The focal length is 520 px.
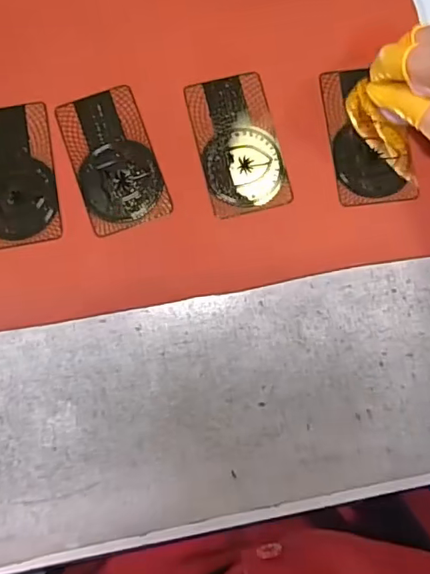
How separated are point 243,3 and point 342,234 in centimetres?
16.4

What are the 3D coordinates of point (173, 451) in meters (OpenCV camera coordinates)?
(-0.024, 0.089, 0.306)

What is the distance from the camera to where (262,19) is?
32.1 centimetres

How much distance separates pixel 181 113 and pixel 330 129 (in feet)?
0.302

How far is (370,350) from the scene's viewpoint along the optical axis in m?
0.315

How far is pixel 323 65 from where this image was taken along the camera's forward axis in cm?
31.6

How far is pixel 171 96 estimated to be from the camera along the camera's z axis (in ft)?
1.017

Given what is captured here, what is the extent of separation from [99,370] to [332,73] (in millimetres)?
228

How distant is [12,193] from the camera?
11.85 inches

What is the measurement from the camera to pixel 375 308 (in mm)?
317

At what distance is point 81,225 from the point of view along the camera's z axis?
0.989 ft

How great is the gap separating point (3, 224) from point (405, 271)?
0.784ft

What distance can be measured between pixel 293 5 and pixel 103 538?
336 millimetres

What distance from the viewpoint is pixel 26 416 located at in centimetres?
30.3

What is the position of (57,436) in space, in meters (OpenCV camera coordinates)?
(-0.088, 0.081, 0.303)

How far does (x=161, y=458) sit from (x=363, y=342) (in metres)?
0.132

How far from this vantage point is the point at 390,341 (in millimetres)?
316

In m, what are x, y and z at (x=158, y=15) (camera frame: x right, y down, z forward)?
(-0.037, -0.176, 0.320)
